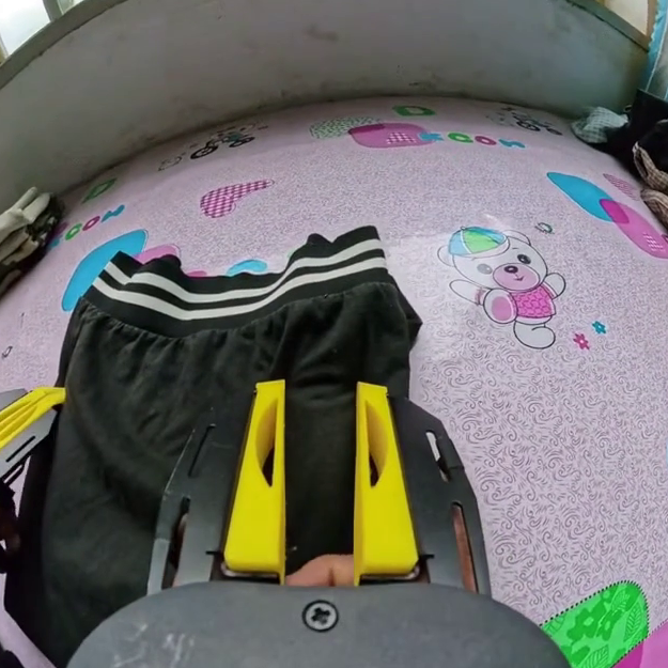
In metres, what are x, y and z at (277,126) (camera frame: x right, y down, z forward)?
(-0.119, -0.465, 0.586)

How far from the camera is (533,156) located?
0.450m

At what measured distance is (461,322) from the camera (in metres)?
0.241

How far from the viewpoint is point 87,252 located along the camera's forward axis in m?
0.397

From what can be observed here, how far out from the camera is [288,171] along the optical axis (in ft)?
1.407

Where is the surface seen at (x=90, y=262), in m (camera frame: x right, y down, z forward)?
(-0.377, -0.128, 0.376)

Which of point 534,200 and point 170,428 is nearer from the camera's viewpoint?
point 170,428

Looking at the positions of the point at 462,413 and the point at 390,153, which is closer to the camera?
the point at 462,413

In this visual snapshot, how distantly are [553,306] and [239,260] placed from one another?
0.320 m

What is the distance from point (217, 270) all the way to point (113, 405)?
17.5cm

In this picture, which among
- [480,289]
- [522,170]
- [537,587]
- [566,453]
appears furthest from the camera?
[522,170]

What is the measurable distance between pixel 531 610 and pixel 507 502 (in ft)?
0.257

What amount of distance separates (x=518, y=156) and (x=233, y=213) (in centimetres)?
49.7

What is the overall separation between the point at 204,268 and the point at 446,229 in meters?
0.269

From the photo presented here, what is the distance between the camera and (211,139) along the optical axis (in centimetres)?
60.3

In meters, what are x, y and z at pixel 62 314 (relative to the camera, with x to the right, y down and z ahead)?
(-0.374, -0.043, 0.315)

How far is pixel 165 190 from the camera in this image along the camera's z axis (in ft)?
1.529

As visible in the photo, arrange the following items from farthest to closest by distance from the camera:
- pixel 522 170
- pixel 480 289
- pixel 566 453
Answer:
1. pixel 522 170
2. pixel 480 289
3. pixel 566 453

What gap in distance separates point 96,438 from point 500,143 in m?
0.733

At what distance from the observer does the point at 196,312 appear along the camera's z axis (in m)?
0.256

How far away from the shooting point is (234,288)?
0.908 ft

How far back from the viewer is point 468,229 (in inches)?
12.34

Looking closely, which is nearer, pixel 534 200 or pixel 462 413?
pixel 462 413
